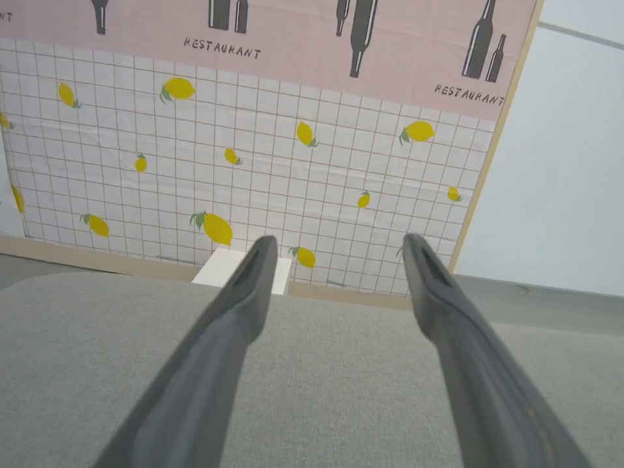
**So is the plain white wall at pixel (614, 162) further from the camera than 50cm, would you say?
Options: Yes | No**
Yes

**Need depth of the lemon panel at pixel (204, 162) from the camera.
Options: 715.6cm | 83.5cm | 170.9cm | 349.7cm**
83.5cm

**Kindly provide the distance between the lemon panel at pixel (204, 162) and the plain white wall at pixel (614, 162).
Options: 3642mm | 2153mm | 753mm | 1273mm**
1273mm

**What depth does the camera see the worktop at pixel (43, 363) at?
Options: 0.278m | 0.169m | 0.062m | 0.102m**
0.278m

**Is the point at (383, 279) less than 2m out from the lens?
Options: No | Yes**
Yes

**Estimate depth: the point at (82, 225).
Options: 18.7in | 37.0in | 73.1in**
37.0in

